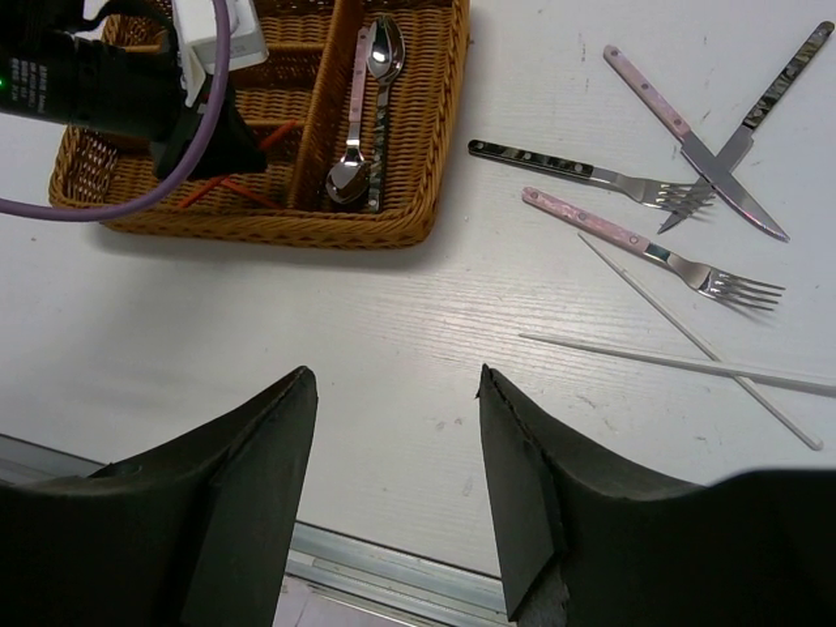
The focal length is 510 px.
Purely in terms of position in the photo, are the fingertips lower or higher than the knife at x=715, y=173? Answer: lower
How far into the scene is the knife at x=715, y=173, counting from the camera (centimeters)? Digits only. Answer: 42.5
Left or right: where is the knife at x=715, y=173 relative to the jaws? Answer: right
